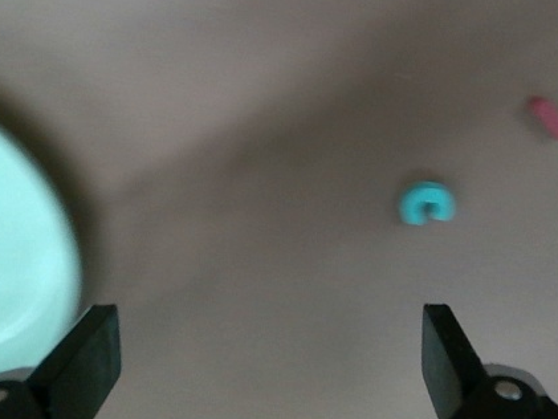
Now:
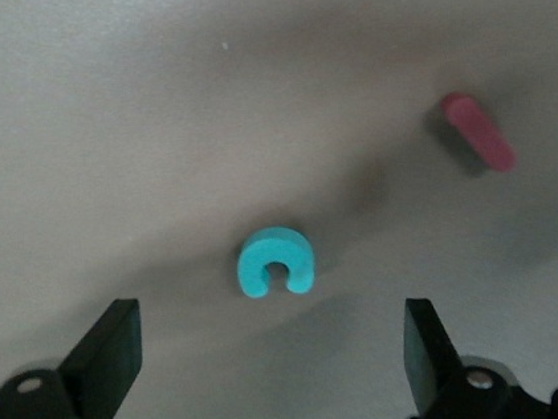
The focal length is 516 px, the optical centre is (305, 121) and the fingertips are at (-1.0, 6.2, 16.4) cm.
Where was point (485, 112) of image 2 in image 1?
[552, 106]
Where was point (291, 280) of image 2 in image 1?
[437, 213]
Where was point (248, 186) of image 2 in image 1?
[409, 156]
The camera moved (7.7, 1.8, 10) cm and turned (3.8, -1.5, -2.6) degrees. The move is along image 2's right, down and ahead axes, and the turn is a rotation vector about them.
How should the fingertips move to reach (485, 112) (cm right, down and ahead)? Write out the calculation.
Match in image 1: (552, 106)
Lens distortion: small
Without the rotation = (552, 106) rotated by (-3.8, 1.5, 2.6) degrees = (569, 152)
Shift in x = 569 − 485 = 84 px
Pixels from centre = 569 − 305 = 264 px
Depth = (focal length × move right − pixels from centre × move ahead) ÷ shift = (516 × 7.7 − 264 × 10) ÷ 84 = (3973.2 − 2640) ÷ 84 = 1333.2 ÷ 84 = 15.9 cm
Right of the camera = (x − centre x) × depth ÷ focal length = (485 − 305) × 15.9 ÷ 516 = 5.5 cm
Down from the camera = (y − centre y) × depth ÷ focal length = (112 − 121) × 15.9 ÷ 516 = -0.3 cm
Offset = (right, down, depth) − fingertips = (5.5, -0.3, 15.9) − (-1.0, 6.2, 16.4) = (6.5, -6.5, -0.5) cm
Would the fingertips close on that exact spot? no
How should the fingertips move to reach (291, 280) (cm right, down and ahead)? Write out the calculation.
Match in image 1: (437, 213)
Lens distortion: small
Without the rotation = (437, 213) rotated by (-3.8, 1.5, 2.6) degrees = (448, 256)
Shift in x = 448 − 291 = 157 px
Pixels from centre = 448 − 305 = 143 px
Depth = (focal length × move right − pixels from centre × move ahead) ÷ shift = (516 × 7.7 − 143 × 10) ÷ 157 = (3973.2 − 1430) ÷ 157 = 2543.2 ÷ 157 = 16.2 cm
Right of the camera = (x − centre x) × depth ÷ focal length = (291 − 305) × 16.2 ÷ 516 = -0.4 cm
Down from the camera = (y − centre y) × depth ÷ focal length = (280 − 121) × 16.2 ÷ 516 = 5.0 cm
Offset = (right, down, depth) − fingertips = (-0.4, 5.0, 16.2) − (-1.0, 6.2, 16.4) = (0.6, -1.2, -0.2) cm
Would the fingertips close on that exact spot? maybe
